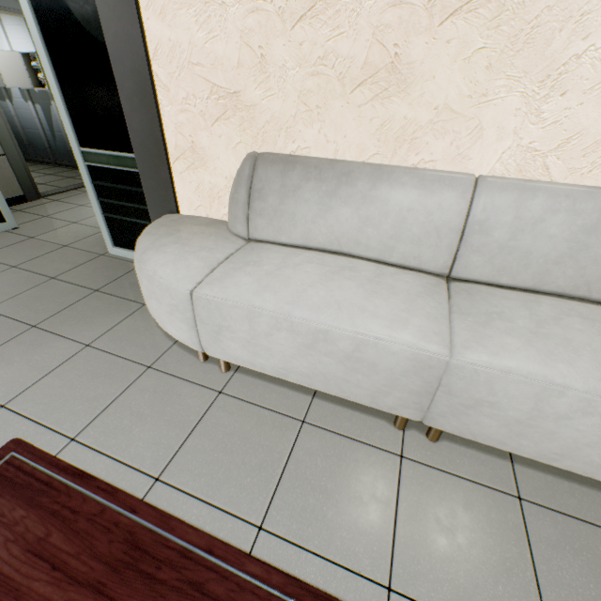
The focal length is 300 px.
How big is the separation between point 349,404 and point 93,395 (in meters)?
1.42

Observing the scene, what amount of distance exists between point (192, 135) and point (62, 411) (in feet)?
5.97

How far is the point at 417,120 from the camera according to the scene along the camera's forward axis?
1547 millimetres

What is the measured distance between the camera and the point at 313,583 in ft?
3.47

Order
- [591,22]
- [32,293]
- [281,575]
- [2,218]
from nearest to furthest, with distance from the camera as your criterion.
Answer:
1. [281,575]
2. [591,22]
3. [32,293]
4. [2,218]

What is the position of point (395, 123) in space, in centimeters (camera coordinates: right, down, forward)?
(50, -93, 159)

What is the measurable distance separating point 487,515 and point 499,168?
1.61 metres

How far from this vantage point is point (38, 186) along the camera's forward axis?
4.86 meters

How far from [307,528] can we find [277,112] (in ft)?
6.85

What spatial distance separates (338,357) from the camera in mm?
1351

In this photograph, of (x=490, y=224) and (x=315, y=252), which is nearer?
(x=490, y=224)

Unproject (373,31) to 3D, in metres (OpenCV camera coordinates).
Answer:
(0.35, -1.28, 1.43)

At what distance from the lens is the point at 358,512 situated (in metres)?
1.24

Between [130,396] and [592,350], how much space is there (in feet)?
7.07

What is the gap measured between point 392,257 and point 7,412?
2.18 meters

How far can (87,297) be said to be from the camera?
2410 mm

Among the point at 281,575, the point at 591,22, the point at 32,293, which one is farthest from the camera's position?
the point at 32,293

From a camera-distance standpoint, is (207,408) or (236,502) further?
(207,408)

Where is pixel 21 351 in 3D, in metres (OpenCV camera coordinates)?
(-1.77, 0.32, 1.90)

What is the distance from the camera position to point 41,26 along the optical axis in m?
2.06

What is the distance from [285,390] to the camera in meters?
1.73

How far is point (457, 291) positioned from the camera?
59.6 inches

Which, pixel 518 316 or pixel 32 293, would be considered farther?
pixel 32 293
